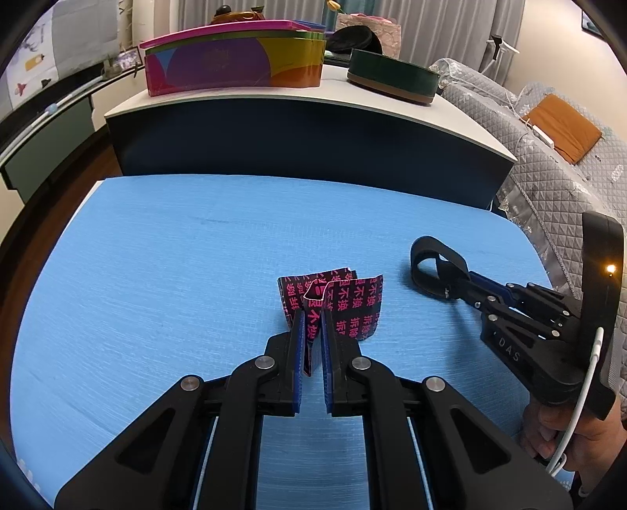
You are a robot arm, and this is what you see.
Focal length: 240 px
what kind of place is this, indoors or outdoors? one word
Indoors
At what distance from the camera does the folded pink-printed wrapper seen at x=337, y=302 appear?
0.142m
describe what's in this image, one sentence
A black two-jaw gripper holds a folded dark piece of material with pink printed characters over a blue surface, while a hand holds another black gripper device on the right and containers and a quilted grey sofa sit in the background.
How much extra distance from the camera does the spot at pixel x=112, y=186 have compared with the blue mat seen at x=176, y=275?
0.058m
